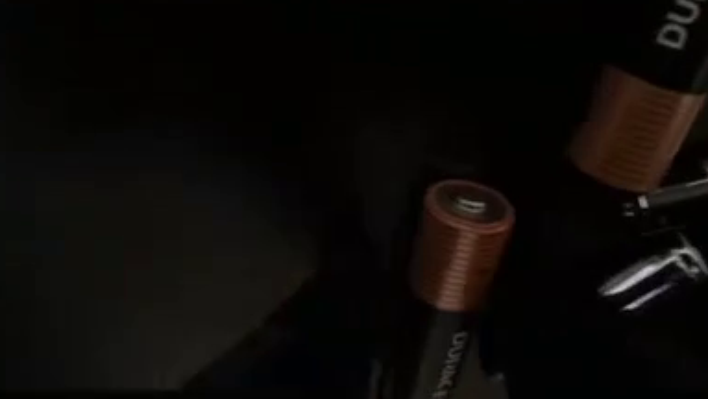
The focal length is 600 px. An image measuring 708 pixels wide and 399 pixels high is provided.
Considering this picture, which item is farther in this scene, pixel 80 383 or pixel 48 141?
pixel 80 383

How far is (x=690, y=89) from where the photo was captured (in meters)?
0.075

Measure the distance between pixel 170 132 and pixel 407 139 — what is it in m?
0.033

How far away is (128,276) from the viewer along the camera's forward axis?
96mm

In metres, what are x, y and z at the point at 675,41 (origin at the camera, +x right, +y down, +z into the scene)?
(0.041, -0.020, 0.074)

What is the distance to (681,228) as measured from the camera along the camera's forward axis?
0.094 metres

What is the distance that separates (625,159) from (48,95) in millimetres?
79

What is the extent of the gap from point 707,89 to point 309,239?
0.197 ft

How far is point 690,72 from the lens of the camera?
74 millimetres

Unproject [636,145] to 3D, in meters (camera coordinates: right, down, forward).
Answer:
(0.039, -0.007, 0.080)

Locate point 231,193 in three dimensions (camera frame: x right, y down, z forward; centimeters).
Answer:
(-1.8, -0.1, 8.9)

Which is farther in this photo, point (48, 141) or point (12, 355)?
point (12, 355)

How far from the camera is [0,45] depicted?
0.074 m

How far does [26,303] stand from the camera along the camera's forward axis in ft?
0.322

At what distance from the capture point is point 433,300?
9.1 centimetres

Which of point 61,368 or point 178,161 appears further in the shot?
point 61,368

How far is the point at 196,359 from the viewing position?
0.108m

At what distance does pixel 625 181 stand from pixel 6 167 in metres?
0.087

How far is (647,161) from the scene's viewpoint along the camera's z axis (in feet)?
0.263

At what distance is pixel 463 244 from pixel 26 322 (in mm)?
73

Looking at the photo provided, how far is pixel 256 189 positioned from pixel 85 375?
2.01 inches
